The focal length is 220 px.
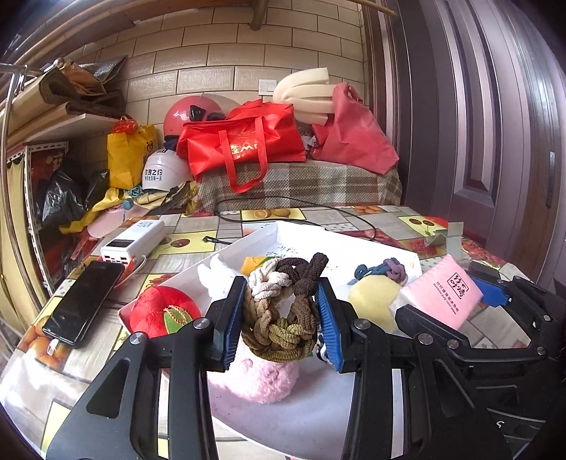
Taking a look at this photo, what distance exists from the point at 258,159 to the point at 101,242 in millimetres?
471

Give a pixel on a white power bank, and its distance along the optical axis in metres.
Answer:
[134,240], 0.302 metres

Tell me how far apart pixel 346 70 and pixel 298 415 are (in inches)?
50.08

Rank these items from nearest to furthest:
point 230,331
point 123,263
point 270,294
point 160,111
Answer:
point 230,331 → point 270,294 → point 123,263 → point 160,111

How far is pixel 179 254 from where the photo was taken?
0.35 meters

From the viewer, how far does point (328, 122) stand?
76.2 centimetres

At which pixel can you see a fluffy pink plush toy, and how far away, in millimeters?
(265,379), 116 millimeters

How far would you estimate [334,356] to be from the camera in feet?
0.23

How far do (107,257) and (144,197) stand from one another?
0.46 metres

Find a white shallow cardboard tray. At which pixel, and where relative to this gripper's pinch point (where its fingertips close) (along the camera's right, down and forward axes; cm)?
(248,240), offset (-4.7, -2.2, 19.0)

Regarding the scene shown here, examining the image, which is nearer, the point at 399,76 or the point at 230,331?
the point at 230,331

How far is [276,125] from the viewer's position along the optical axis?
60.8cm

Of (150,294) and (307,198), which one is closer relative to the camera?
(150,294)

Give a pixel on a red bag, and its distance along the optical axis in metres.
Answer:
[244, 145], 0.606 metres

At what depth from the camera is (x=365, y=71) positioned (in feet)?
2.80

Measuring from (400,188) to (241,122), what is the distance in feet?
2.03

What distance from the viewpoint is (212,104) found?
694 mm

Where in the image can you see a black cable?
[336, 208]

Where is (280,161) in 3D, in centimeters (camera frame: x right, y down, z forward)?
(0.3, -22.8, 67.8)

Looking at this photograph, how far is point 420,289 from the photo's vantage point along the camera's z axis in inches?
4.45

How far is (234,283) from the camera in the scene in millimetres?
108

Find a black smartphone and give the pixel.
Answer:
(85, 304)

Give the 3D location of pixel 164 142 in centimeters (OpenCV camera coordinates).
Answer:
(-50.7, -39.4, 80.3)
